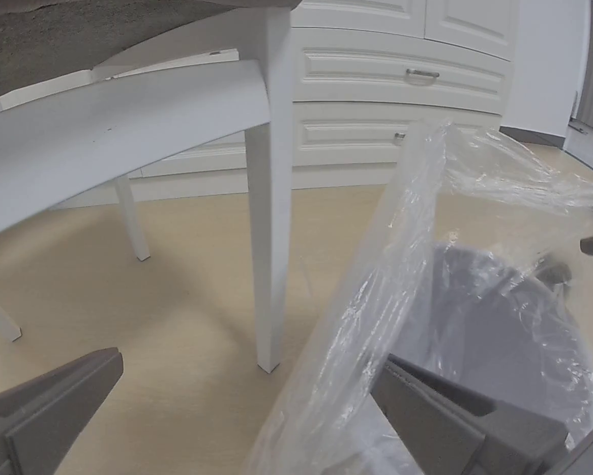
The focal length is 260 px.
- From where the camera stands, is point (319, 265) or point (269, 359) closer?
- Point (269, 359)
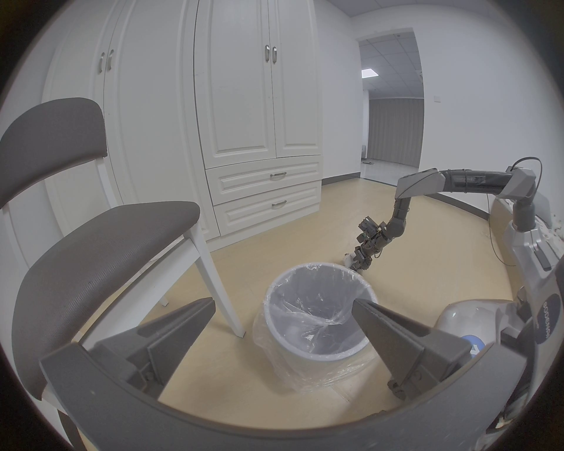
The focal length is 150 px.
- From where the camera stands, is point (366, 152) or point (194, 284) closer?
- Point (194, 284)
